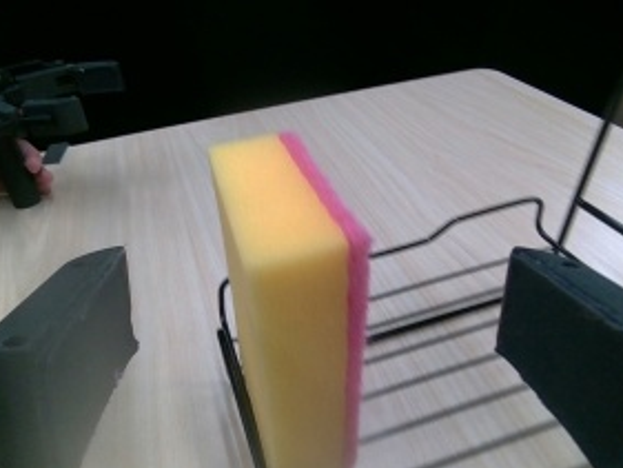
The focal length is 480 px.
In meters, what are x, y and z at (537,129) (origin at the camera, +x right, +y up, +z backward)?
(0.210, 0.097, -0.469)

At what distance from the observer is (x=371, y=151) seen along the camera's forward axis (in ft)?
1.487

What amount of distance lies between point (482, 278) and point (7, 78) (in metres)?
0.380

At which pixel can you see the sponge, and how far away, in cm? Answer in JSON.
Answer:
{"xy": [291, 300], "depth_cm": 11.6}

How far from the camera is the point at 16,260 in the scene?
1.129 ft

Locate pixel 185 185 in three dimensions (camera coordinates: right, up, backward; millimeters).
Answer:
(-113, 43, -422)

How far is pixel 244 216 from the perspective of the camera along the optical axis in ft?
0.405

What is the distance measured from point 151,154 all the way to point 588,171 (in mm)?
374

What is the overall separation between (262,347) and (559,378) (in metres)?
0.067

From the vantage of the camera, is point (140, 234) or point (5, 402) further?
point (140, 234)

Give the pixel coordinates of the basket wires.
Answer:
(455, 311)

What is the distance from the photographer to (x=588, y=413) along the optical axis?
8.0 cm

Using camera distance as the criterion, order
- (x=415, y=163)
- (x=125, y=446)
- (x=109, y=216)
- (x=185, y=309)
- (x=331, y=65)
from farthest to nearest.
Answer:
1. (x=331, y=65)
2. (x=415, y=163)
3. (x=109, y=216)
4. (x=185, y=309)
5. (x=125, y=446)

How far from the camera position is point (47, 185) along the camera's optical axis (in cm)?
41.1

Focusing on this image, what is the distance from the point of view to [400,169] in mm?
423

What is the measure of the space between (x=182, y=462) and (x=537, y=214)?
271 millimetres

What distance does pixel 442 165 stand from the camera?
0.426 m

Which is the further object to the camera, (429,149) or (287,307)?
(429,149)

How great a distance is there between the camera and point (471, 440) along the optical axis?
22.4cm
